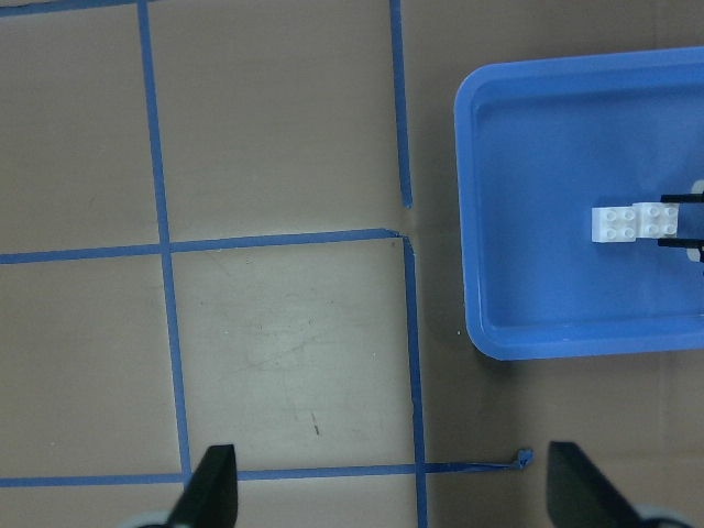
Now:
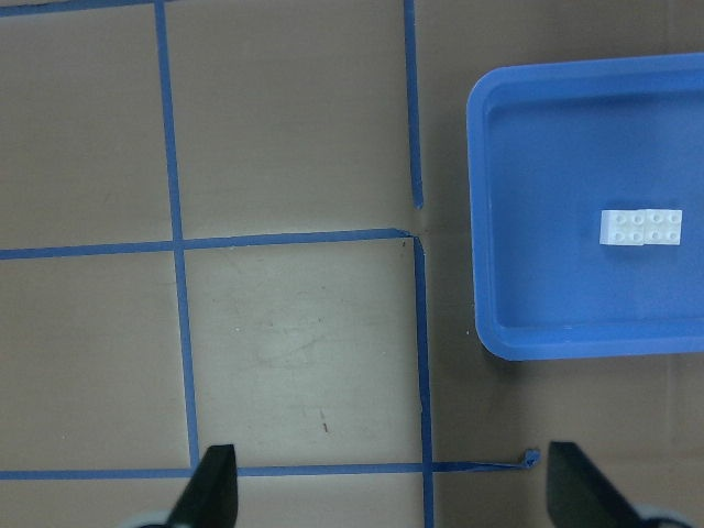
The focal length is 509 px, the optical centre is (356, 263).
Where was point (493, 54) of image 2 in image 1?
[481, 51]
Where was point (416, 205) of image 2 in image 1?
[405, 204]
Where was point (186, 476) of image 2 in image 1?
[178, 481]
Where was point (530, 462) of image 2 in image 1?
[523, 462]
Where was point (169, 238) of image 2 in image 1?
[156, 241]
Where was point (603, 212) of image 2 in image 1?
[593, 210]
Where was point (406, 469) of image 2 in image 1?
[399, 470]
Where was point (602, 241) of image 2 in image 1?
[593, 239]
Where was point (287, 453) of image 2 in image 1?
[279, 457]
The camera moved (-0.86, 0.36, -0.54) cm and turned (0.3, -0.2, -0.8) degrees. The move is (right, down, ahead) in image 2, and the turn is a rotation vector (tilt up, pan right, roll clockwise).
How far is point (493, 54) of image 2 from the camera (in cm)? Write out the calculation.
Same point in image 1: (481, 51)
Lens distortion: small
Without the rotation = (481, 51) rotated by (-0.3, 0.2, 0.8) degrees = (486, 56)
Shift in x = 486 - 493 = -7 px, too small to triangulate
Depth by eye ≈ 48.4 cm
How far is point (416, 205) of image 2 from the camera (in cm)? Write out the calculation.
Same point in image 1: (405, 204)
Lens distortion: small
Without the rotation = (405, 204) rotated by (-0.3, 0.2, 0.8) degrees = (408, 207)
Shift in x = 408 - 416 = -8 px, too small to triangulate
Depth by eye ≈ 50.1 cm
